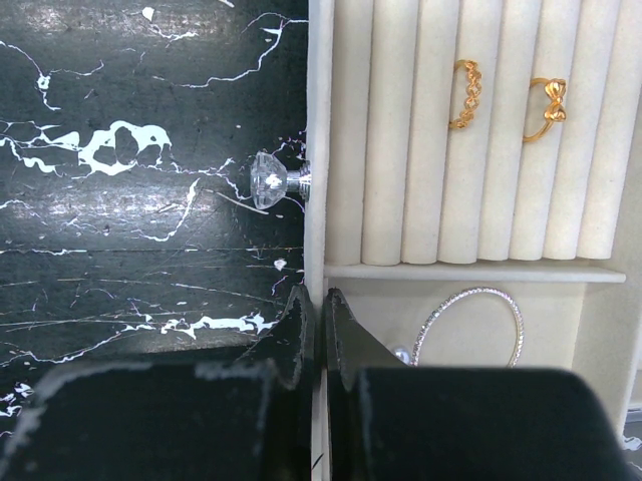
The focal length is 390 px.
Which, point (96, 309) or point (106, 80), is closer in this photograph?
point (106, 80)

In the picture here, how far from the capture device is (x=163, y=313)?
0.696 ft

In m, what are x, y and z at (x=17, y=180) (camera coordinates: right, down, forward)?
(-0.148, -0.031, 0.186)

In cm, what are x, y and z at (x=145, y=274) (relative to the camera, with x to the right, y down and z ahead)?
(-9.4, 1.5, 20.6)

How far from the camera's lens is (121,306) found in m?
0.208

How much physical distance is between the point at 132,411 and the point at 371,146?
4.85 inches

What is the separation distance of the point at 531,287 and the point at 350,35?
11.8 centimetres

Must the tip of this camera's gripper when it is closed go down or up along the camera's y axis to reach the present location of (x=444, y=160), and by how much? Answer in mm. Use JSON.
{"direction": "up", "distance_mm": 49}

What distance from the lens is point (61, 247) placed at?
0.644 feet

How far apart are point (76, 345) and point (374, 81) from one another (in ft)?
0.654

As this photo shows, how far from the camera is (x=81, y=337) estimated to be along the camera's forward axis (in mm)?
207

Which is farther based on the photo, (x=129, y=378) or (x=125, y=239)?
(x=125, y=239)

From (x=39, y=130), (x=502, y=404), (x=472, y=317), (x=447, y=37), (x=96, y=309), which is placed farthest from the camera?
(x=96, y=309)

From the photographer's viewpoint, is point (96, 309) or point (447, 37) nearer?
point (447, 37)

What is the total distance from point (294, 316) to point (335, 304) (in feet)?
0.052

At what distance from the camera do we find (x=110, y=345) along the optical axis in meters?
0.211

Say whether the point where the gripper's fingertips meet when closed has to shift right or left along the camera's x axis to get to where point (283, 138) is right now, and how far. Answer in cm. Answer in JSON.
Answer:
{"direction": "left", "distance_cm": 2.0}

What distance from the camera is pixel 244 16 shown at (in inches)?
7.42

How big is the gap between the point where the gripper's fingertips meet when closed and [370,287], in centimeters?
1.9

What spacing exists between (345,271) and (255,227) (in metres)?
0.086

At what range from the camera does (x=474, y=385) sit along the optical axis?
0.109 feet

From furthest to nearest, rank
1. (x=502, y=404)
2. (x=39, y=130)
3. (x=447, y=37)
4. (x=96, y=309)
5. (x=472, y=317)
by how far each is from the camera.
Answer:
(x=96, y=309) → (x=39, y=130) → (x=472, y=317) → (x=447, y=37) → (x=502, y=404)

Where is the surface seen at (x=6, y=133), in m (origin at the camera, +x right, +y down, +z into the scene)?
(-0.149, -0.052, 0.182)

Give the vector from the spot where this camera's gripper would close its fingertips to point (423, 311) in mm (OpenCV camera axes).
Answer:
(40, 7, 4)

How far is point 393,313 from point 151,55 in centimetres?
16.3

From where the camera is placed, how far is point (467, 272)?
0.144 meters

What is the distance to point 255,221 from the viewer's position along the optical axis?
0.210 m
